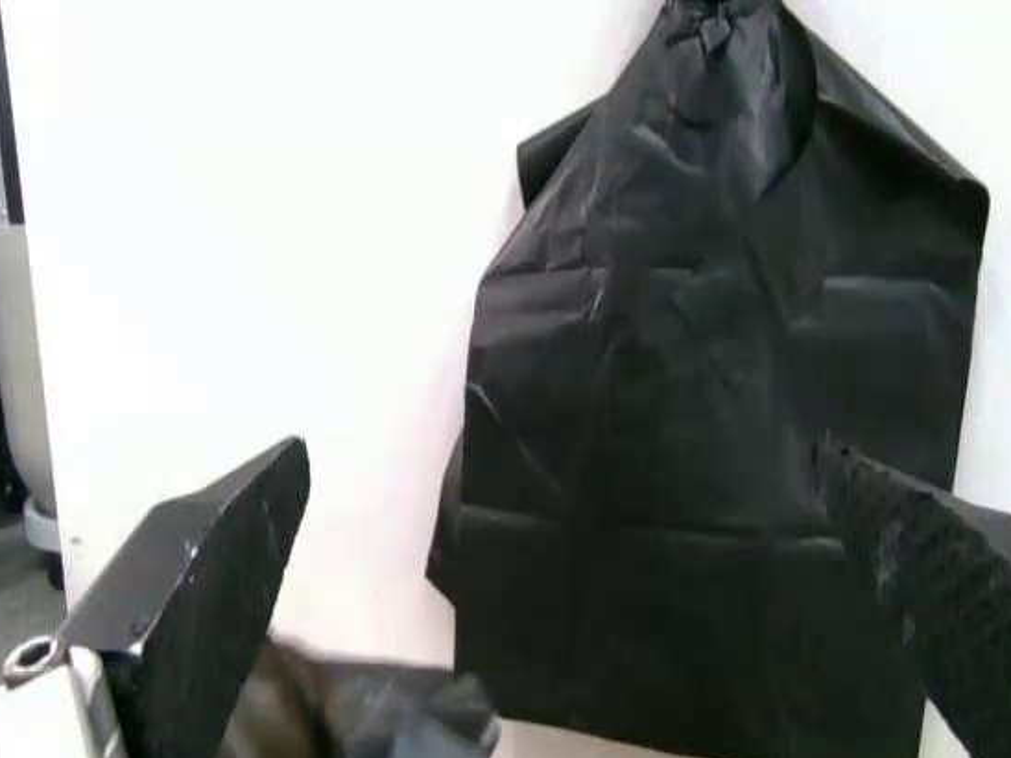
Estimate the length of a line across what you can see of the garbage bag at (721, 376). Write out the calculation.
True size ≈ 29.5 cm
Opposite edges: (471, 343), (961, 408)
Size in pixels = sqrt((961 - 471)^2 + (408 - 343)^2) = 494 px
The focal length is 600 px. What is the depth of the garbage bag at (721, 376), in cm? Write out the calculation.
Depth = focal length * true size / size in pixels = 600 * 29.5 / 494 = 35.8 cm
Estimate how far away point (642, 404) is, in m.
0.376
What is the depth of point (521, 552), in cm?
41.4
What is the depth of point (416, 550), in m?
0.499
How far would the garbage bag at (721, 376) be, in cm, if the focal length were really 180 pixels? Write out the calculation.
Depth = focal length * true size / size in pixels = 180 * 29.5 / 494 = 10.7 cm
